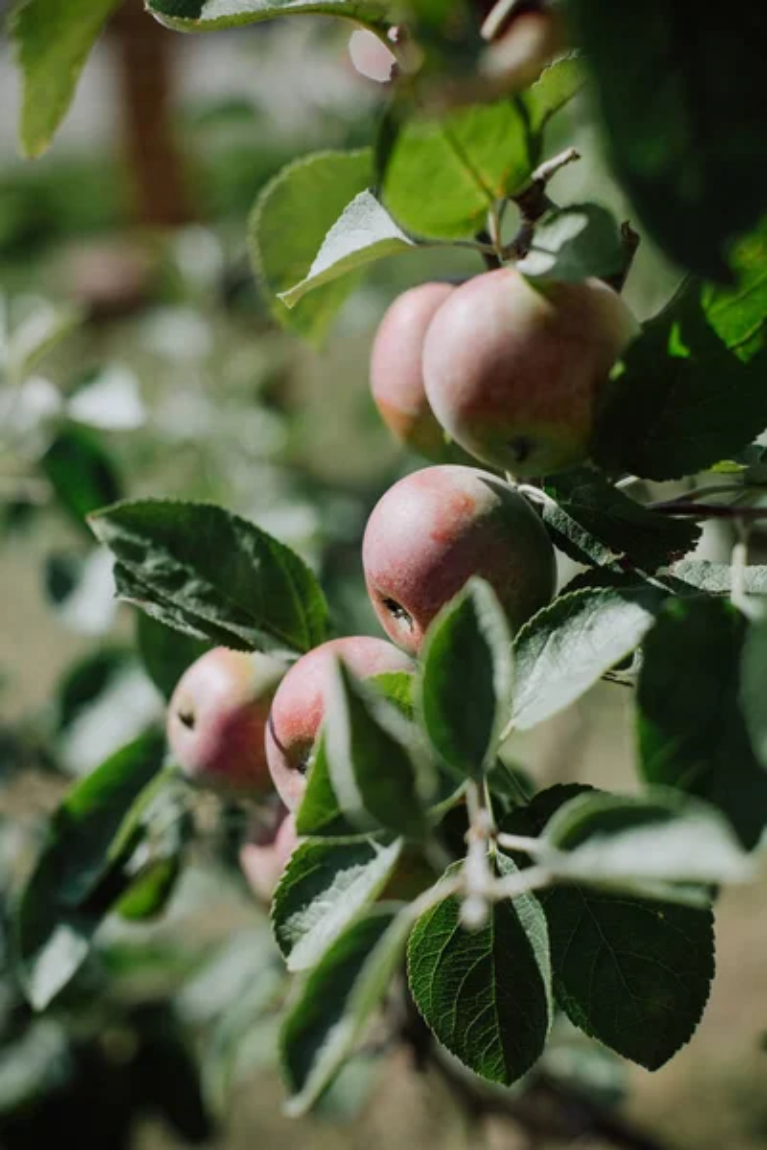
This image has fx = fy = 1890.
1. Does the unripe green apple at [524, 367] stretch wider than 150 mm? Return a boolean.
False
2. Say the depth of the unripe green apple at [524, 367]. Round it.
55 cm.
